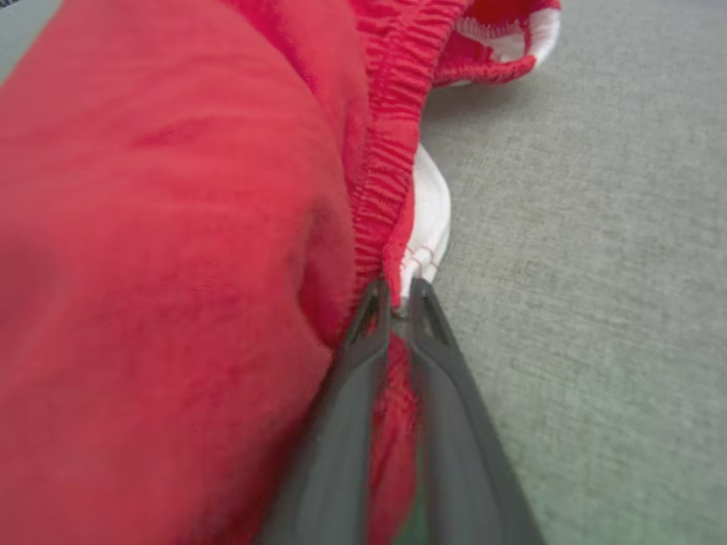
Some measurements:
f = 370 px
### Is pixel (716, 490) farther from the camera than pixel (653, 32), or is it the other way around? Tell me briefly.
Pixel (653, 32) is further away.

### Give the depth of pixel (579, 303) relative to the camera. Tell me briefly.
I'd estimate 3.5 in.

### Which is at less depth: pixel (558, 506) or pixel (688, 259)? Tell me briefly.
pixel (558, 506)

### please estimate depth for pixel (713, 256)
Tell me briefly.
Maybe 3.5 in.

